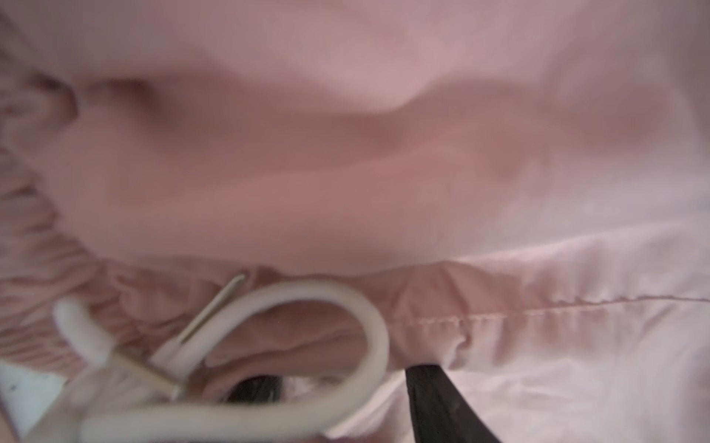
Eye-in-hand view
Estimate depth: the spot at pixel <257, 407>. 0.062m.
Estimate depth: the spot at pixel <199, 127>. 0.067m.
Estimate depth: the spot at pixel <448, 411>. 0.064m.
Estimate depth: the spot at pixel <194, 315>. 0.080m.
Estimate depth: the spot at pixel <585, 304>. 0.093m.
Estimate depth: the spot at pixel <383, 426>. 0.116m.
